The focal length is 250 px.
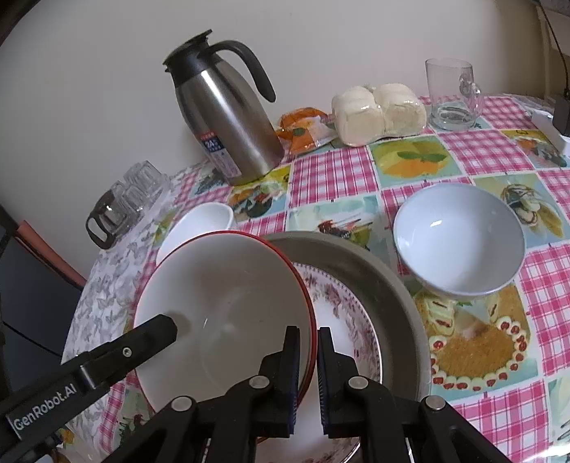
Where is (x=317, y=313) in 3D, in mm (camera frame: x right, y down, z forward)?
(25, 64, 187)

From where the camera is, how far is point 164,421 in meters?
0.05

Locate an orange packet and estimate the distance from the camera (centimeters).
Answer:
(303, 129), 40.1 centimeters

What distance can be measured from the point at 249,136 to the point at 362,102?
18.5cm

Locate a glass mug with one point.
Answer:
(452, 94)

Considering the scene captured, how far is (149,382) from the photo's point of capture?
11.1 centimetres

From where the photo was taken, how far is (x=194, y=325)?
156 millimetres

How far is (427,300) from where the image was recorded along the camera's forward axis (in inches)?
7.39

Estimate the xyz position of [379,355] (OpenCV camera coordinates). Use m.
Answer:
(0.055, 0.071, 0.126)

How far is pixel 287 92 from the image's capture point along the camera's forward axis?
0.50m

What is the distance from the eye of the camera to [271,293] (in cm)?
14.7

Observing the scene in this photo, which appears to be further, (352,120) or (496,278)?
(352,120)

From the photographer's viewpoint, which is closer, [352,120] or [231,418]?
[231,418]

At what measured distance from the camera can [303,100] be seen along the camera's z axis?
50.8 centimetres

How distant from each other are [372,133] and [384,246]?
203 millimetres

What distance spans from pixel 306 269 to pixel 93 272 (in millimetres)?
672

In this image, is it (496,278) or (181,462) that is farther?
(496,278)

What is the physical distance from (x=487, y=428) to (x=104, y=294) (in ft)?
2.15

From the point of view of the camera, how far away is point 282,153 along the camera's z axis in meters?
0.45

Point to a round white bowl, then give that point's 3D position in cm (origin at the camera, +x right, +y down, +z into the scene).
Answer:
(459,236), at (16.1, -0.1, 19.3)
